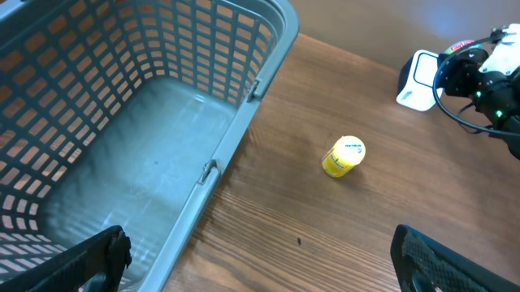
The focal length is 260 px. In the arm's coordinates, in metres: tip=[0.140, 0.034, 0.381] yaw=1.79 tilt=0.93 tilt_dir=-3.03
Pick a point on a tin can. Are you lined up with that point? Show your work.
Tin can: at (344, 157)
Spot straight below the gripper: (224, 270)
Offset right in the image ≈ 0.201 m
Offset up in the image ≈ 0.190 m
Image right, in the arm's axes = (cos(yaw), sin(yaw)) = (cos(1.79), sin(1.79)) = (-0.217, 0.976)
Image up, in the arm's axes = (-sin(yaw), cos(yaw)) = (-0.976, -0.217)
Move = offset right × image right + offset up × image up = 0.201 × (-0.217, 0.976) + 0.190 × (-0.976, -0.217) = (-0.229, 0.155) m
New position = tip + move = (0.140, 0.034) + (-0.229, 0.155) = (-0.089, 0.189) m
Distance to move = √((-0.229)² + 0.155²) = 0.277 m
Lined up (within 0.02 m)? 0.277 ≥ 0.02, so no
